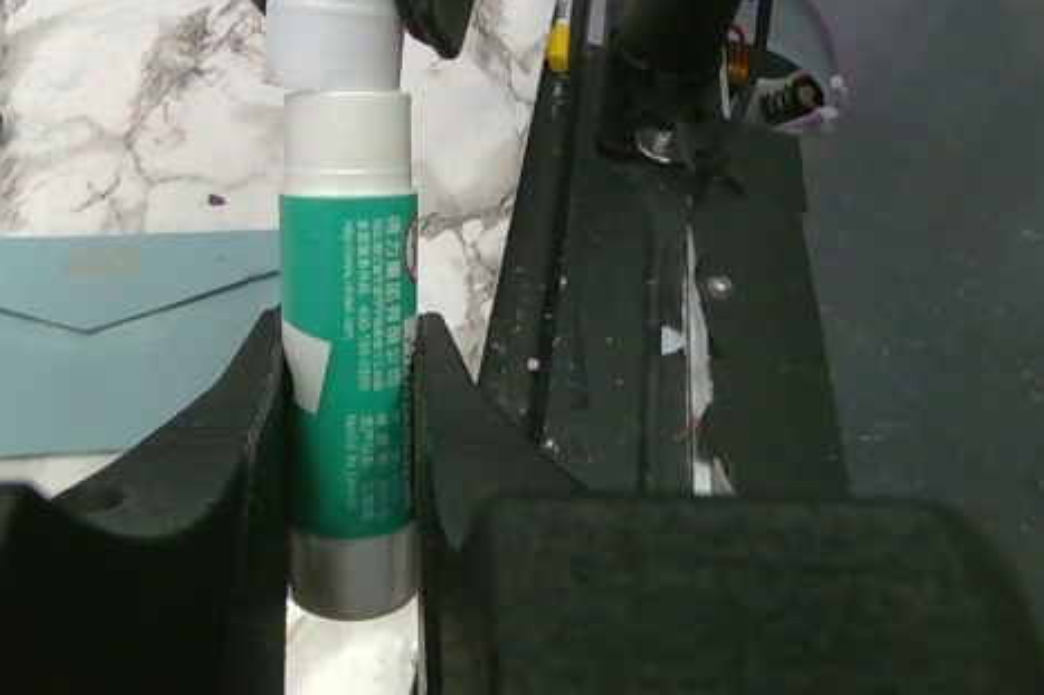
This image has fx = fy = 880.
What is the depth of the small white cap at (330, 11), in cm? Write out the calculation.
Real size: about 1.7 cm
Edges: (267, 11), (396, 11)
Size in pixels = 396 - 267 = 129 px
Depth = focal length * real size / size in pixels = 880 * 1.7 / 129 = 11.6 cm
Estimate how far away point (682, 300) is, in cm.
40.7
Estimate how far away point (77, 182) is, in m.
0.419
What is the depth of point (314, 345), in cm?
11.7
